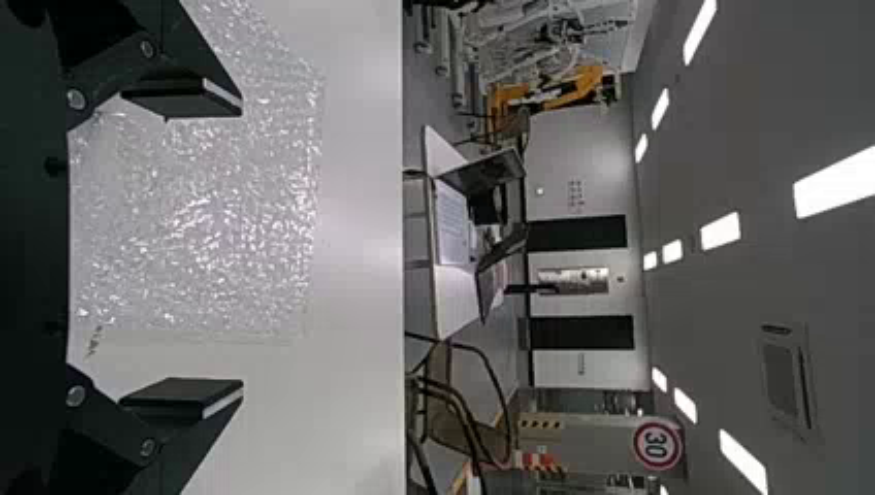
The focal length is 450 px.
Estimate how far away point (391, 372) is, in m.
0.605
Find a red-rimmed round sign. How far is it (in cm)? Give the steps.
Position in the image: (657, 446)
Endpoints: (634, 445), (682, 445)
Apparent size = 682 - 634 = 48 px
Real size ≈ 43.1 cm
Depth = focal length × real size / apparent size = 450 × 43.1 / 48 = 404.1 cm
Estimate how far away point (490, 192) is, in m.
1.653
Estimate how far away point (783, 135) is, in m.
3.328
